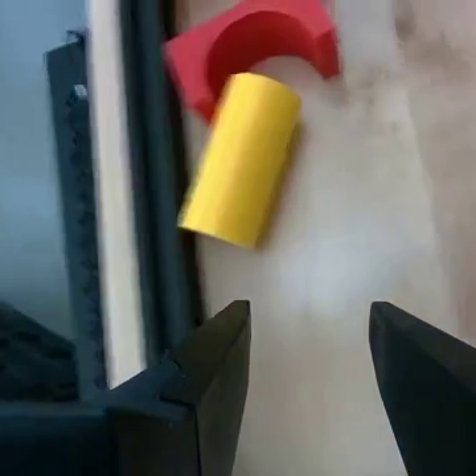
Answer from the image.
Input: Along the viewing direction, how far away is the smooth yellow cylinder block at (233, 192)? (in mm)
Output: 153 mm
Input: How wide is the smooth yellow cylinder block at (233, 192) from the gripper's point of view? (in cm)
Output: 3.0 cm
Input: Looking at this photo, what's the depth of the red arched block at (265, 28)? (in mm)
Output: 166 mm
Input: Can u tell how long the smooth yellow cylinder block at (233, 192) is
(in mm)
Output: 60 mm
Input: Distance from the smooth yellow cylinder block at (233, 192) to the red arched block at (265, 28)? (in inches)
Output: 2.7 in
